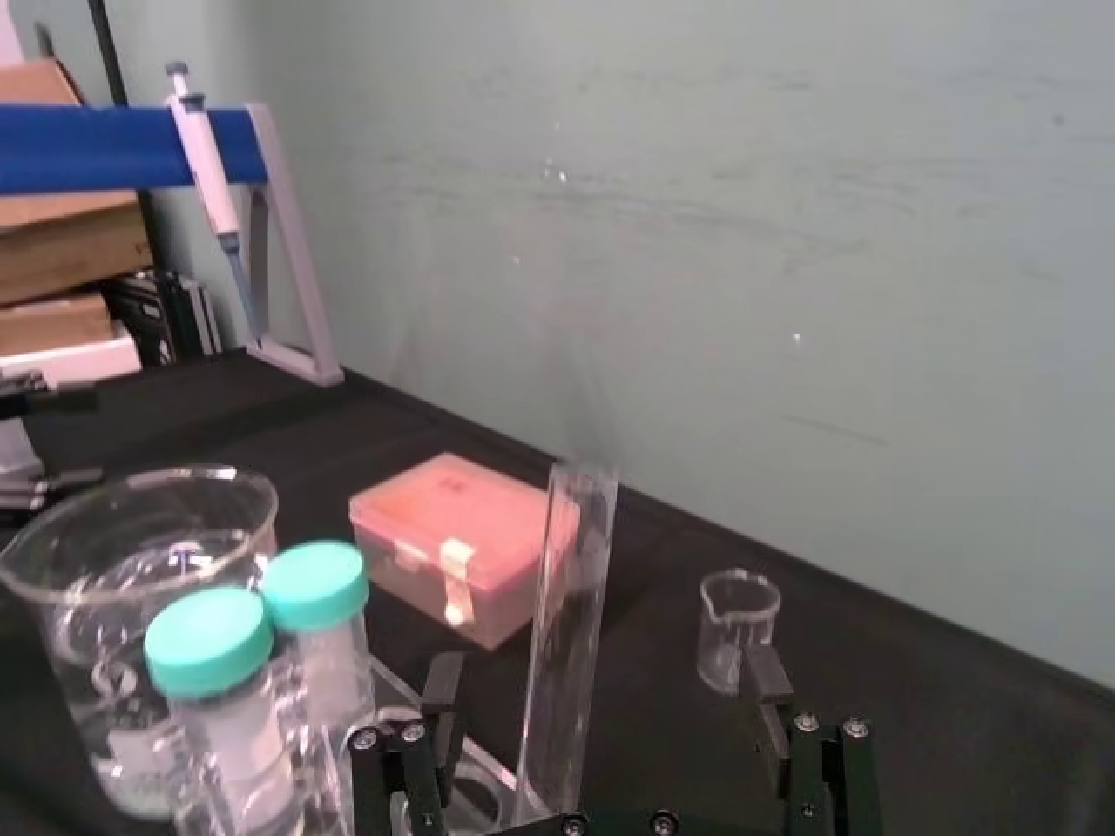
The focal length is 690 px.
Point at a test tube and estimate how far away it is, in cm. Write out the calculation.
Location: (582, 488)
Opposite edges: (531, 642), (597, 650)
Span in the image = sqrt((597 - 531)^2 + (650 - 642)^2) = 66 px
Physical span: about 1.8 cm
Depth = focal length * physical span / span in the image = 690 * 1.8 / 66 = 18.8 cm
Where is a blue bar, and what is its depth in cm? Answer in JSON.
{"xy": [56, 148], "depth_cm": 54.7}
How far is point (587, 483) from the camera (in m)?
0.175
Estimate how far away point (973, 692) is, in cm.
34.6
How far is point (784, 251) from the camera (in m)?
0.681
